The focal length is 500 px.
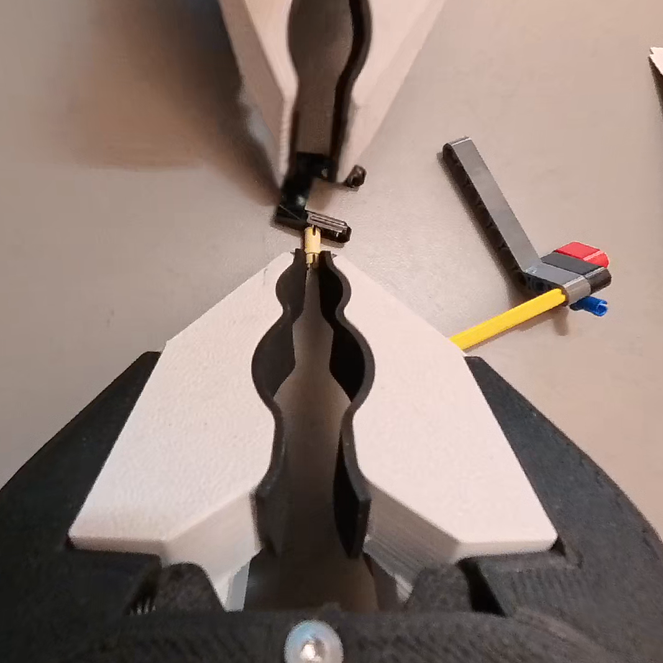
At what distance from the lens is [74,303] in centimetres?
14.0

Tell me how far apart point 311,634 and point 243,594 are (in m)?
0.088

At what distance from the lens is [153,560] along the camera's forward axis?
0.206 feet

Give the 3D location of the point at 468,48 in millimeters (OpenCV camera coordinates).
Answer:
(51, -106, 183)

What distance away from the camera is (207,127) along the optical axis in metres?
0.158

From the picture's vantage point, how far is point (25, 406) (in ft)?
0.433

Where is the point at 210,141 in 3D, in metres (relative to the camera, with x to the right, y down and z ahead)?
(-0.040, -0.062, 0.158)

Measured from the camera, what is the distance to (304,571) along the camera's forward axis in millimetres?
136

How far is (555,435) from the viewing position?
0.265 feet

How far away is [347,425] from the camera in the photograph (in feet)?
0.266

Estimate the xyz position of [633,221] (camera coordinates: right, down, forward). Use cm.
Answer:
(10.6, -3.9, 17.8)

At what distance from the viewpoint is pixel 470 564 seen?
6.4 cm

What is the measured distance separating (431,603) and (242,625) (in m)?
0.021

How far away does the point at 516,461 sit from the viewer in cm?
7.6
